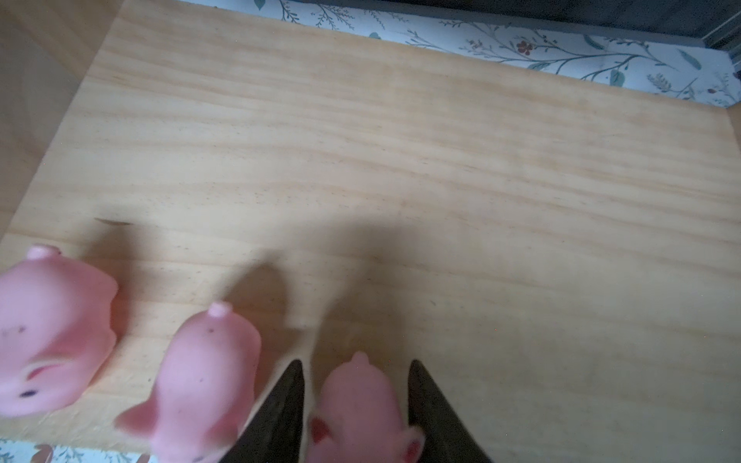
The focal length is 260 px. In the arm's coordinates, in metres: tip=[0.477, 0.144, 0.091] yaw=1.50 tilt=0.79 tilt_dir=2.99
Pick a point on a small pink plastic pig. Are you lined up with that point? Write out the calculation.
Small pink plastic pig: at (58, 338)
Where the gripper would land, going straight down: (354, 373)
Gap right in the image ≈ -0.092 m
Gap up in the image ≈ 0.012 m
Image right, in the arm's axes = (cos(yaw), sin(yaw)) = (cos(1.50), sin(1.50)) = (0.071, 0.997)
Image up, in the arm's axes = (-sin(yaw), cos(yaw)) = (-0.997, 0.071)
Move = gap right × image right + gap up × image up = -0.092 × (0.071, 0.997) + 0.012 × (-0.997, 0.071) = (-0.018, -0.091) m
New position = tip + move = (0.477, 0.144) + (-0.018, -0.091) = (0.459, 0.053) m
Distance to move = √((-0.018)² + (-0.091)²) = 0.093 m
Lined up (within 0.02 m)? 0.093 ≥ 0.02, so no
